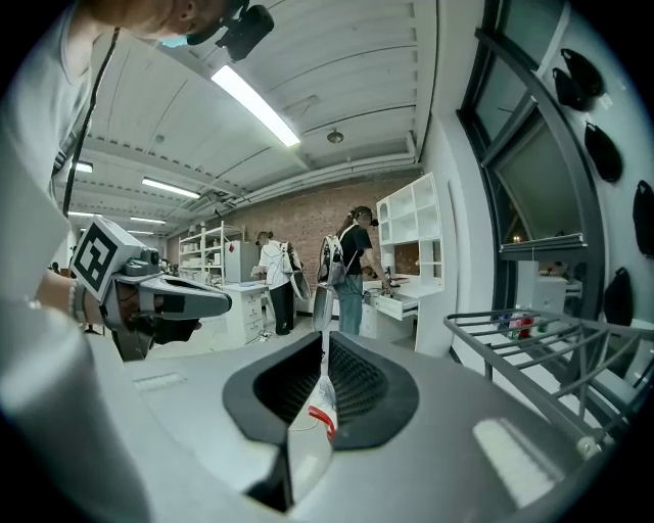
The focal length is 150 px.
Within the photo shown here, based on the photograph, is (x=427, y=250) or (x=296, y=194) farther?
(x=296, y=194)

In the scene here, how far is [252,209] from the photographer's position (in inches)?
145.20

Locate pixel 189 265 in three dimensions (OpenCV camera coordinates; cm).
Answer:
(-432.3, 29.3, 419.4)

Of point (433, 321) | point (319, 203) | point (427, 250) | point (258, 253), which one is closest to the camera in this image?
point (433, 321)

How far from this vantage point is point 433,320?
1130 mm

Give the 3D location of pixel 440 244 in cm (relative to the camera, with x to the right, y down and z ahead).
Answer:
(109.5, -10.6, 121.2)

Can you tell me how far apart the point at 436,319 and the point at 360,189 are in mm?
2248

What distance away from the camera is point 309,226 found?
2.961 m

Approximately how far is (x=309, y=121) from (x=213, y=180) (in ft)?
8.071

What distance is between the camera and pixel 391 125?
1.646m

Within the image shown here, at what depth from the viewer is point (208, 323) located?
7.894ft

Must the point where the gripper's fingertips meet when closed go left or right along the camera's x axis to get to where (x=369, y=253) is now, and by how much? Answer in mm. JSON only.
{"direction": "right", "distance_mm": 405}

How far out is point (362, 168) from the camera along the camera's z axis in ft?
7.234

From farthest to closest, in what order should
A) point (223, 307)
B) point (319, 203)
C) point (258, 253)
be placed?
point (258, 253) → point (319, 203) → point (223, 307)

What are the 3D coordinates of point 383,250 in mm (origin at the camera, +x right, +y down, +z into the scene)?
(884, -78, 2103)

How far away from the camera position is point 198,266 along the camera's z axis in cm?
385.0

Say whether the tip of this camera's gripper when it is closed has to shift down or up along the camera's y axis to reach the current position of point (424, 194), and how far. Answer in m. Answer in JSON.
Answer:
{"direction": "up", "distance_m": 0.727}

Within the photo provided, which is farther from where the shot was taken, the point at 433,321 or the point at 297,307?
the point at 297,307

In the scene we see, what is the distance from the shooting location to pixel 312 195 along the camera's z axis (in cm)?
294.1

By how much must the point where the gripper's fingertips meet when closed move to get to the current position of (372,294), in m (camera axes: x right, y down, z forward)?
(0.476, 0.301, 1.253)

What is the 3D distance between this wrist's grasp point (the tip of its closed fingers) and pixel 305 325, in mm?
2637

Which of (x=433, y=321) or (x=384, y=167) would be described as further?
(x=384, y=167)

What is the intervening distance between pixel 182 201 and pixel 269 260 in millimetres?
3975

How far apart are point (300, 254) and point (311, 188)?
1350 millimetres

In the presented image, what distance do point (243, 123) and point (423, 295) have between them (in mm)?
2884

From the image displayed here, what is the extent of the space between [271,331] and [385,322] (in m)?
1.679

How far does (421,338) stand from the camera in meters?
1.091
